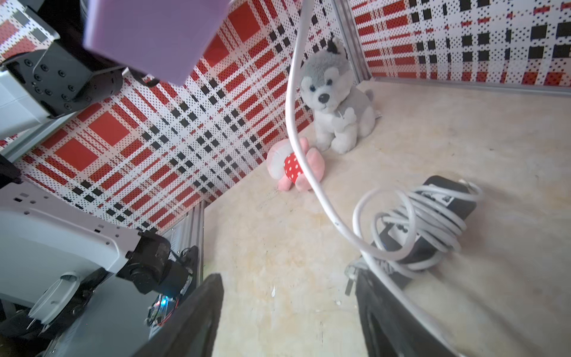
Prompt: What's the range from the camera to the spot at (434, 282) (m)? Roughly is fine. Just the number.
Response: 0.25

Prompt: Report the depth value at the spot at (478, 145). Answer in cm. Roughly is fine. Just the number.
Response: 34

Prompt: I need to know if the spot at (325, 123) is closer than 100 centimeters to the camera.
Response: yes

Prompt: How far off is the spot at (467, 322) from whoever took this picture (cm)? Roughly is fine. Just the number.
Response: 21

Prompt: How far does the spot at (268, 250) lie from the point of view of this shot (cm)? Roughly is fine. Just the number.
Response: 42

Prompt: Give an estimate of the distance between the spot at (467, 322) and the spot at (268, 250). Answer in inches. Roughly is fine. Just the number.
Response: 12

